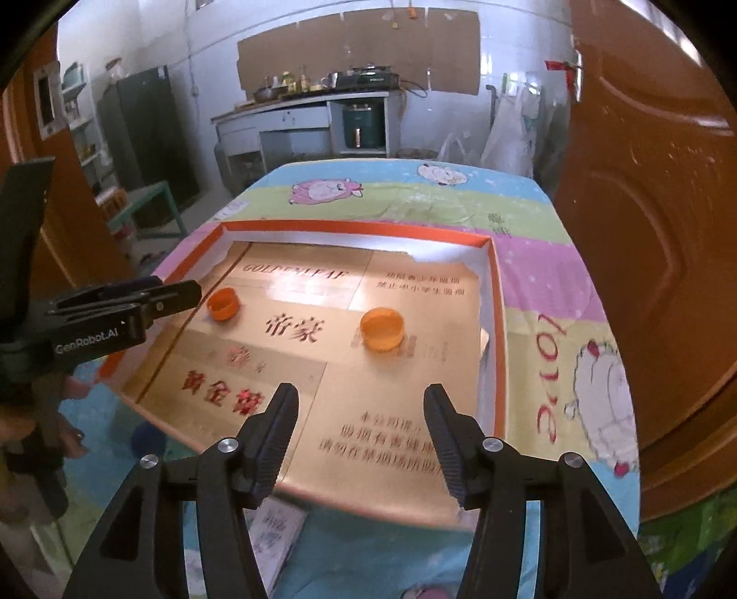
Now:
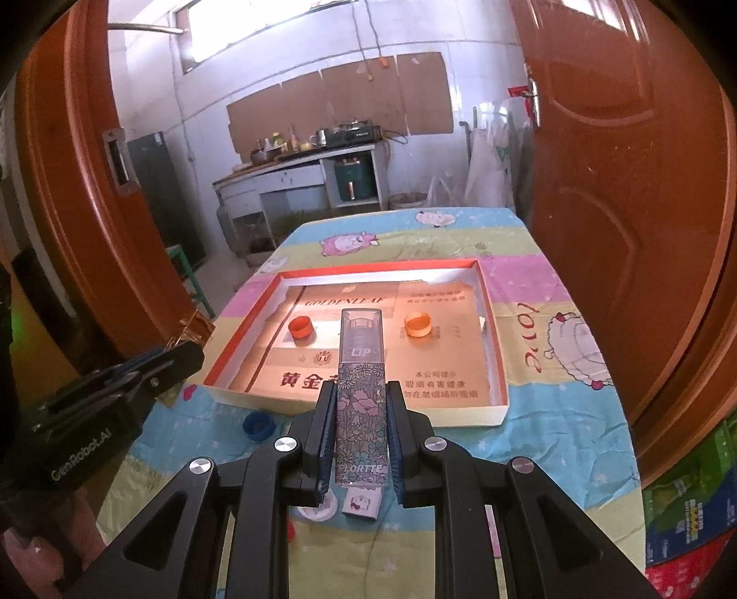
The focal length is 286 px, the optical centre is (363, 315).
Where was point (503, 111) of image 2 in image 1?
[535, 84]
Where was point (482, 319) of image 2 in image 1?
[486, 334]
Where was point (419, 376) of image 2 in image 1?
[366, 420]
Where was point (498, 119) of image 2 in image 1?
[529, 90]
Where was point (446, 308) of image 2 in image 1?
[433, 305]
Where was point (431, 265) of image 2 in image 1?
[425, 234]
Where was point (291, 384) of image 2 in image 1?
[193, 390]
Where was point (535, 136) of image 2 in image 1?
[571, 110]
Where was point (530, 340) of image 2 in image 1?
[550, 381]
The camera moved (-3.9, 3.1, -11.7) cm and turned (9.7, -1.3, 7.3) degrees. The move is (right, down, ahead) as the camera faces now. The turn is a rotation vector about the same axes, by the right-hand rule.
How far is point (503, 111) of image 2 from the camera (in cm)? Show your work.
Match in image 1: (535, 84)
Lens distortion: too large to triangulate
Estimated depth ≈ 144.4 cm
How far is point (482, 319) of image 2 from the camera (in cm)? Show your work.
Match in image 1: (486, 334)
Lens distortion: too large to triangulate
Estimated depth ≈ 30.2 cm
